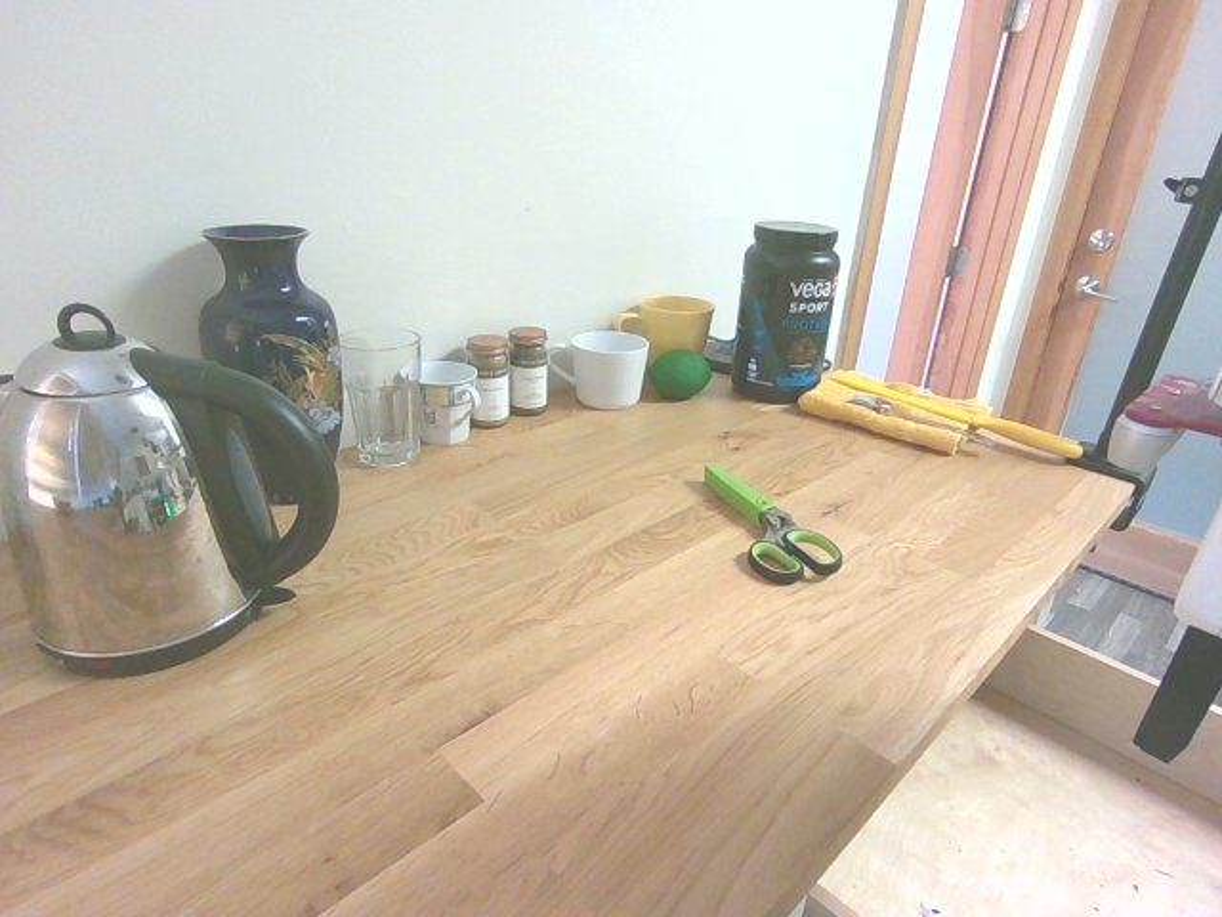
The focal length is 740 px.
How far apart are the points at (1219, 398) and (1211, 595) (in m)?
0.11
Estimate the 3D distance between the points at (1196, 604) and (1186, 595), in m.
0.005
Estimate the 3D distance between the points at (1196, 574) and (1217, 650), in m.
0.07
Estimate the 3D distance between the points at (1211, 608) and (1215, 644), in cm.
5.3
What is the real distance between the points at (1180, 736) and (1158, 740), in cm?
1.2
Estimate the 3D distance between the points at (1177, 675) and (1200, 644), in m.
0.02
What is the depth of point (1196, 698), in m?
0.36
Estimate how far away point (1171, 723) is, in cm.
37.4
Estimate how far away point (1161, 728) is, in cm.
37.9
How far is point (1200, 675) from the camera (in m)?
0.35
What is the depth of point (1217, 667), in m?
0.35
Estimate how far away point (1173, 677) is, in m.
0.36
